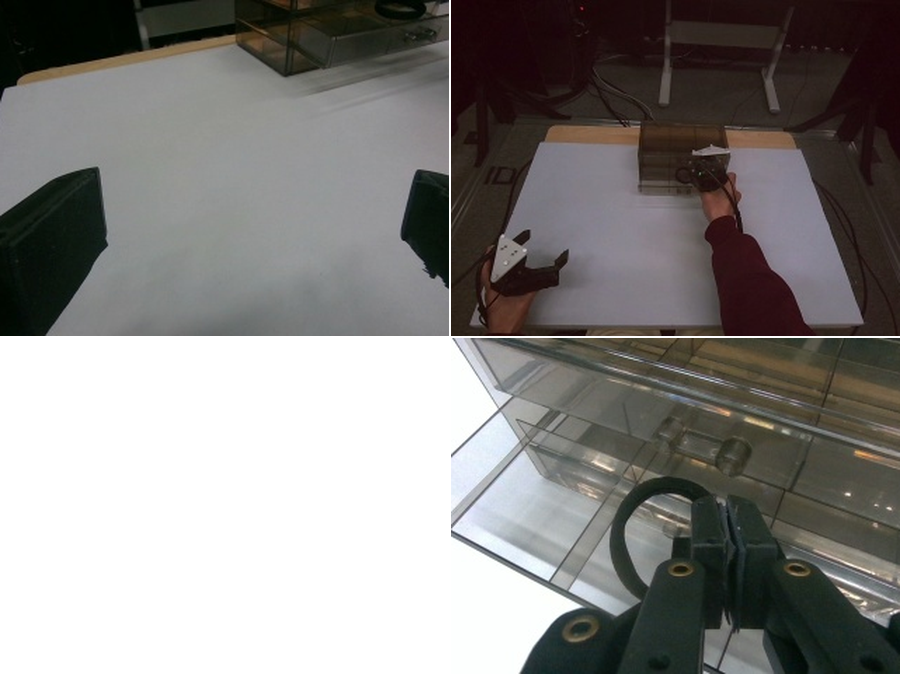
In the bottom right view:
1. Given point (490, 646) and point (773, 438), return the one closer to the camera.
Point (773, 438), by the look of it.
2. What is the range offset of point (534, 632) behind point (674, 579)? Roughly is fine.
About 93 mm.
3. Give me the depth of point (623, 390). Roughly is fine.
Roughly 113 mm.
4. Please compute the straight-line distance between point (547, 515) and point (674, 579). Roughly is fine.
Looks like 154 mm.
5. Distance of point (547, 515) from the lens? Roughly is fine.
Depth: 199 mm.
